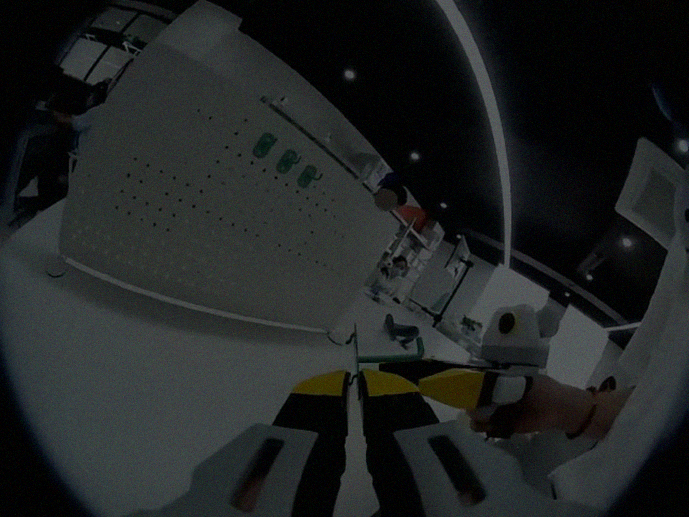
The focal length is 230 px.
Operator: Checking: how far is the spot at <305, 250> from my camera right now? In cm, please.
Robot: Maybe 46.2 cm.
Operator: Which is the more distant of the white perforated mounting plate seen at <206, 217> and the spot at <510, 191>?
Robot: The spot at <510, 191> is farther.
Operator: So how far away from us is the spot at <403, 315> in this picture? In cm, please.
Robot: Roughly 167.4 cm from the viewpoint.
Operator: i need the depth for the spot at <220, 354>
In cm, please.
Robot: Depth: 29.7 cm.
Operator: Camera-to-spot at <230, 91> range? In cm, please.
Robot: Depth: 23.1 cm.
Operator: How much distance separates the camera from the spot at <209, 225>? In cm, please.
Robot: It's about 31.5 cm away.
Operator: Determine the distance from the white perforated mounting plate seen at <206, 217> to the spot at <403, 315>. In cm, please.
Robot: It comes to 157.9 cm.
